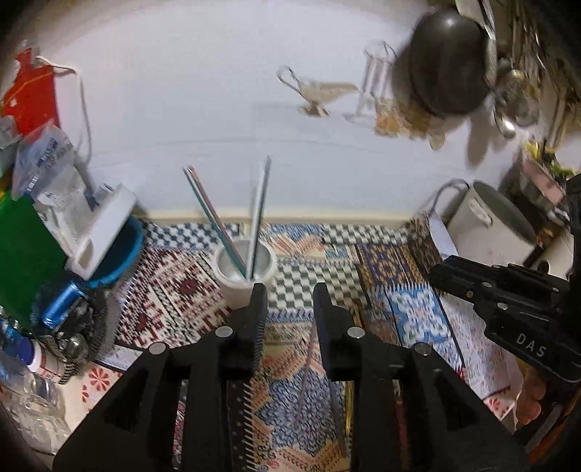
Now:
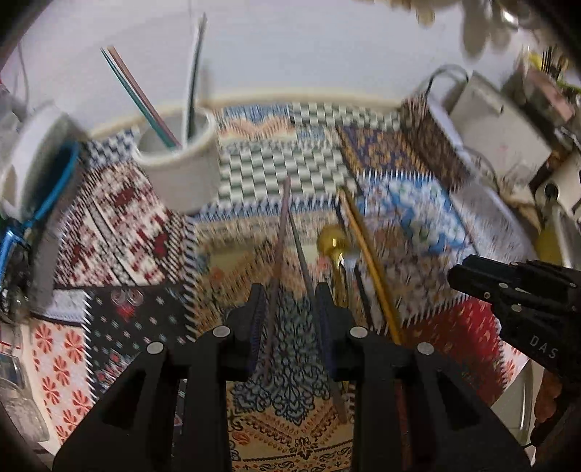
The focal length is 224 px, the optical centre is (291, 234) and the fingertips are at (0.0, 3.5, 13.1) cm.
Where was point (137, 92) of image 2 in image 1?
[211, 211]
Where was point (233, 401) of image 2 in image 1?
[272, 439]
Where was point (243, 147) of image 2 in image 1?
[286, 263]
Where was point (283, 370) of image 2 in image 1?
[307, 421]
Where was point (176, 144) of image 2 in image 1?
[244, 267]
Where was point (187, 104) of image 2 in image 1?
[253, 237]
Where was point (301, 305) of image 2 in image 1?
[322, 381]
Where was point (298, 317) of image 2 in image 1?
[320, 389]
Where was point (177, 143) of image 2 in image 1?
[244, 267]
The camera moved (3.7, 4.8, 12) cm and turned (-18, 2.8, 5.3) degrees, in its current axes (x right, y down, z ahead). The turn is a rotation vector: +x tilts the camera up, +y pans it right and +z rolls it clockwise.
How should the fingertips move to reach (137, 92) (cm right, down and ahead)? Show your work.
Same point in image 1: (211, 211)
Lens distortion: too large to triangulate
Estimated depth ≈ 15.7 cm
Right of the camera ≈ -16.1 cm
Down from the camera ≈ -14.9 cm
From the fingertips = (right, down, depth) − fingertips = (-16.1, -14.9, 15.7) − (0.0, 3.5, 13.1) = (-16.1, -18.4, 2.6) cm
Between the fingers? no
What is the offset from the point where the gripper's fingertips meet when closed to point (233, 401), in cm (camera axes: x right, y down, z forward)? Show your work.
Same point in image 1: (272, 439)
Lens distortion: too large to triangulate
Estimated depth ≈ 15.4 cm
Right of the camera ≈ -5.2 cm
Down from the camera ≈ 15.0 cm
From the fingertips = (right, down, depth) − fingertips = (-5.2, 15.0, 15.4) − (0.0, 3.5, 13.1) = (-5.2, 11.5, 2.3) cm
Between the fingers? no
